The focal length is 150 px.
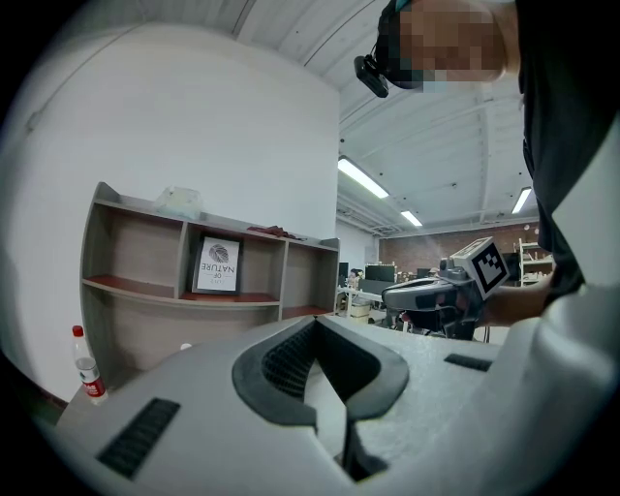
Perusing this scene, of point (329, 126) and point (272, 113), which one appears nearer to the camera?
point (272, 113)

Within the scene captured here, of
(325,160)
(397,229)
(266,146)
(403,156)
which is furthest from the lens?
(397,229)

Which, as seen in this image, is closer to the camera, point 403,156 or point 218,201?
point 218,201

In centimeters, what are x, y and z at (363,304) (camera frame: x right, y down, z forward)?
(96.9, 107.3, 250.9)

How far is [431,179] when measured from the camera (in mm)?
2029

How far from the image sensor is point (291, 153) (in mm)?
652

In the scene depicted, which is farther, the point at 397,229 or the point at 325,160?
the point at 397,229

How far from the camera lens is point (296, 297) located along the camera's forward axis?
62.8 centimetres

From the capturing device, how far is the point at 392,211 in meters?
3.43

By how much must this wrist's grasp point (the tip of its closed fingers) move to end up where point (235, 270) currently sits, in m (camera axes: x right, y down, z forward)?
(-0.264, 0.028, 0.349)

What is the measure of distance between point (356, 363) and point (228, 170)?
649 millimetres

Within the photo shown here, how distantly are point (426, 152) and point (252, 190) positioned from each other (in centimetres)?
237.1

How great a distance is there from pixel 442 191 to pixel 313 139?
9.966ft

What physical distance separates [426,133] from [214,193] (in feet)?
7.41

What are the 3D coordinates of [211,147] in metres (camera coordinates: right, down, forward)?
(-0.387, -0.386, 0.437)

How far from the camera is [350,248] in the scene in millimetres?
3945

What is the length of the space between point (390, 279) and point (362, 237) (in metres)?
2.26

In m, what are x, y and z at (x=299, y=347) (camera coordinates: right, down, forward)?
(-0.008, 0.067, 0.086)

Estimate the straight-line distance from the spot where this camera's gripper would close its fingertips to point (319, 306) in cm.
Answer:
58.7

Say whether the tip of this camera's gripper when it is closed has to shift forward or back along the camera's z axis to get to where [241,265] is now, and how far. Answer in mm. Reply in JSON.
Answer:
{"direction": "forward", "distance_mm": 375}

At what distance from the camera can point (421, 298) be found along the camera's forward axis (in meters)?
0.17

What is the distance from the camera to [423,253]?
361.1cm

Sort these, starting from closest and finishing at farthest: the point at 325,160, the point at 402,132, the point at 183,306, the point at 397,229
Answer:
the point at 183,306 < the point at 325,160 < the point at 402,132 < the point at 397,229

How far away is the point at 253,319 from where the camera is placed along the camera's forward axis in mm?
506

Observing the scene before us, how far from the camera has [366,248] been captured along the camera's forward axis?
4.29 meters

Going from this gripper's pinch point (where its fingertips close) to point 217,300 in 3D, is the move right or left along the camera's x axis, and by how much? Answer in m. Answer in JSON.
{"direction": "left", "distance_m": 0.272}

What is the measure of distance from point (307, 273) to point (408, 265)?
14.173 feet
